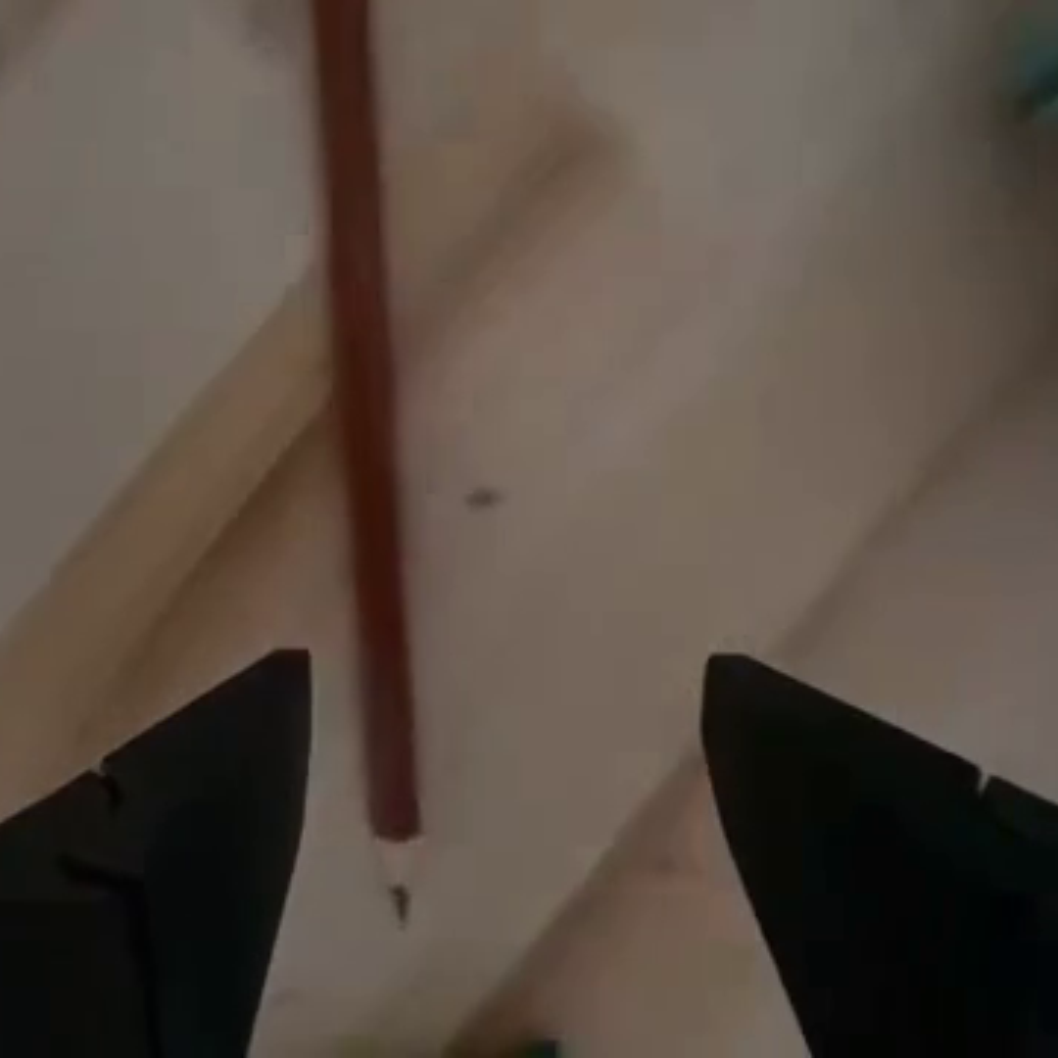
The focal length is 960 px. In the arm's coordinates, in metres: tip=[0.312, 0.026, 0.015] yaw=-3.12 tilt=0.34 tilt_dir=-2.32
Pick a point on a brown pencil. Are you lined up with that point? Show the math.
Brown pencil: pixel (360, 442)
Where the gripper would land: (451, 646)
Error right in the picture ≈ -0.013 m
Error up in the picture ≈ 0.029 m
Picture right, in the arm's axes = (cos(yaw), sin(yaw)) = (cos(-3.12), sin(-3.12)) = (-1.000, -0.022)
Picture up, in the arm's axes = (-sin(yaw), cos(yaw)) = (0.022, -1.000)
Move = error right × picture right + error up × picture up = -0.013 × (-1.000, -0.022) + 0.029 × (0.022, -1.000) = (0.014, -0.029) m
New position = tip + move = (0.312, 0.026) + (0.014, -0.029) = (0.326, -0.003) m
Length of the move = √(0.014² + (-0.029)²) = 0.032 m
Lined up (within 0.02 m)? 0.032 ≥ 0.02, so no
